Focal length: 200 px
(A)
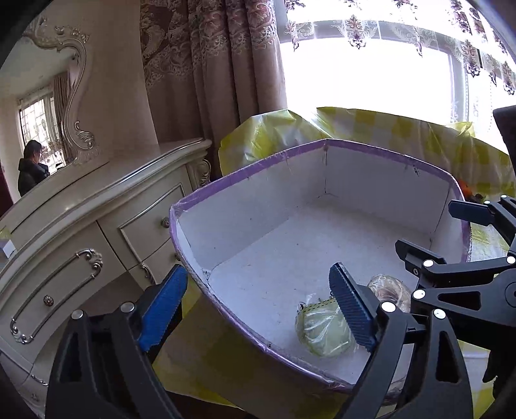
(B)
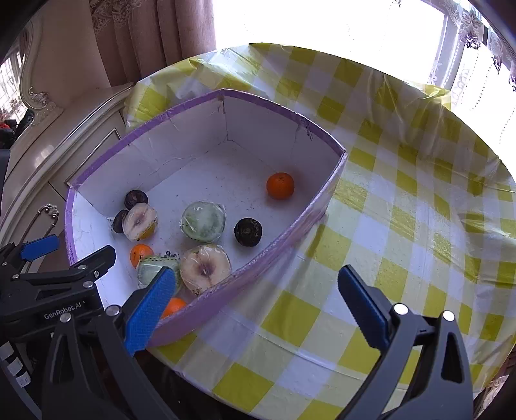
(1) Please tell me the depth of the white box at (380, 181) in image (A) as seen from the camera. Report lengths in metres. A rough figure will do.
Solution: 0.30 metres.
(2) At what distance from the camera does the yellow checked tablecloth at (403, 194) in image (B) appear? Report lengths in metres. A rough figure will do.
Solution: 0.32 metres.
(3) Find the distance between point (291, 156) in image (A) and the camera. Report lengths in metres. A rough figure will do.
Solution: 0.31 metres.
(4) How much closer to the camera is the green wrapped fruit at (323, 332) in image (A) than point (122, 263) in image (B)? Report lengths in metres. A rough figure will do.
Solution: 0.11 metres.
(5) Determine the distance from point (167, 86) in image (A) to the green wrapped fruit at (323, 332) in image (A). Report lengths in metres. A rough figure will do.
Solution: 0.86 metres.
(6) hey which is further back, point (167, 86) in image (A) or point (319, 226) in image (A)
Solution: Point (167, 86) in image (A).
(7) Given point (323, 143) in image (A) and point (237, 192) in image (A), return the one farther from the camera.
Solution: Point (323, 143) in image (A).
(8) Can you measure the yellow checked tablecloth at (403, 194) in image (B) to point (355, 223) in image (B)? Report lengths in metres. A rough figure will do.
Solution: 0.15 metres.
